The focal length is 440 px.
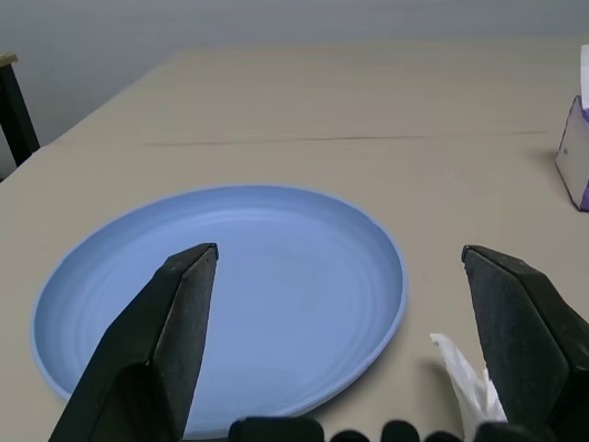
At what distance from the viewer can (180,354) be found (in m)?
0.091

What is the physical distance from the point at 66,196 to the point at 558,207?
0.401 m

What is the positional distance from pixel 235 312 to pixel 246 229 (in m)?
0.080

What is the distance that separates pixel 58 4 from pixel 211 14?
1.476 feet

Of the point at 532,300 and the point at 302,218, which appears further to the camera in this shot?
the point at 302,218

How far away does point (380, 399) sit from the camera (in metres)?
0.194

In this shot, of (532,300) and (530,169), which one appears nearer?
(532,300)

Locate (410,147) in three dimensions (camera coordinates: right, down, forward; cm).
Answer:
(11.5, -7.3, 43.1)

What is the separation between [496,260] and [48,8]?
57.59 inches

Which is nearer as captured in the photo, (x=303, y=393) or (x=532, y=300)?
(x=532, y=300)

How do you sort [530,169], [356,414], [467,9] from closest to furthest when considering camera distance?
[356,414], [530,169], [467,9]

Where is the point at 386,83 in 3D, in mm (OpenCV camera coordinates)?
(134, -202, 632)

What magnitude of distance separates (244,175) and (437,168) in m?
0.173

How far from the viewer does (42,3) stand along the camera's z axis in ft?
3.938

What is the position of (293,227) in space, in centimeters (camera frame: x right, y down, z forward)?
(-0.1, 0.4, 30.1)

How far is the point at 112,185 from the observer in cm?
39.5

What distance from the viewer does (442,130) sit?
46.3 centimetres

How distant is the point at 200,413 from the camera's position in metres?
0.186

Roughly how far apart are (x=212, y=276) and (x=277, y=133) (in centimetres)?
38.4

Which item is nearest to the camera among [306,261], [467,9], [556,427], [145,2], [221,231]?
[556,427]

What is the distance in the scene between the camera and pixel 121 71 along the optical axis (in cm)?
129.0

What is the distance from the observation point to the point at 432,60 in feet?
2.440

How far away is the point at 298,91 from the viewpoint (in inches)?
24.55
